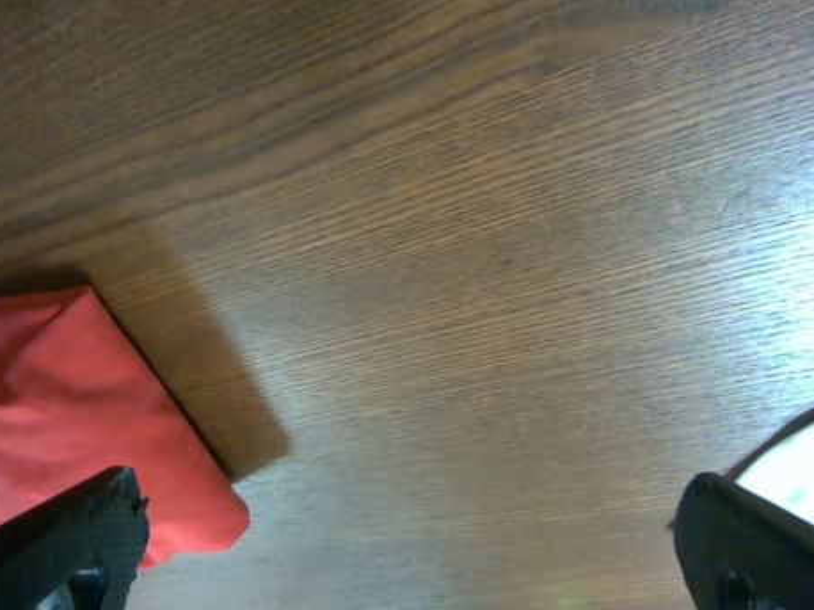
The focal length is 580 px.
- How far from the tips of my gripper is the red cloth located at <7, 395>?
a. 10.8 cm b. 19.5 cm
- b
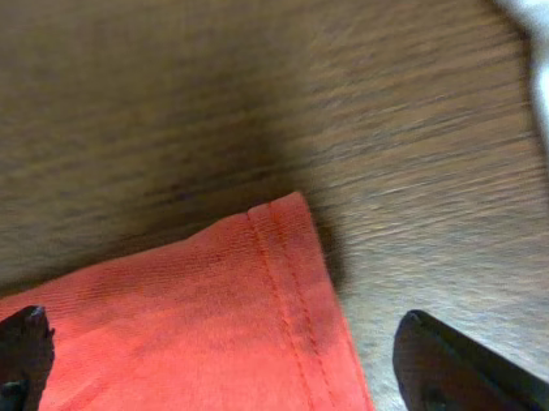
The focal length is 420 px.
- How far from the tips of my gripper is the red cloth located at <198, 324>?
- 2.3 cm
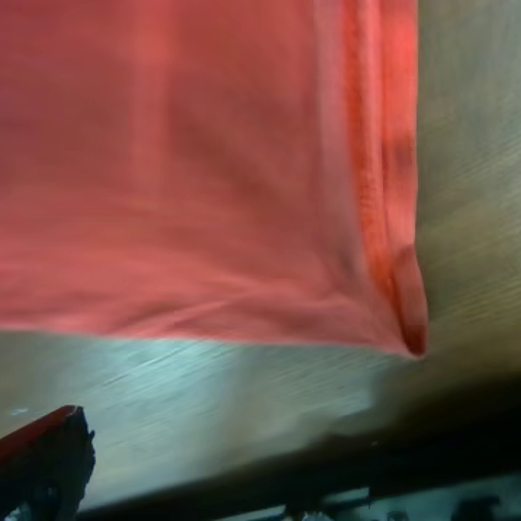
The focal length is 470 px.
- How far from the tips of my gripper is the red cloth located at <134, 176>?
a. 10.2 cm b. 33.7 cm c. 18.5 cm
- a
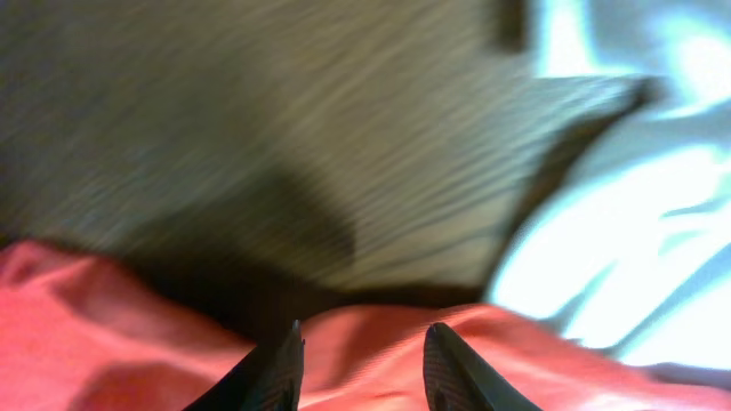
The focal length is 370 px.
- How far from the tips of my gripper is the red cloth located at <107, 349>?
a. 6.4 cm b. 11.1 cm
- b
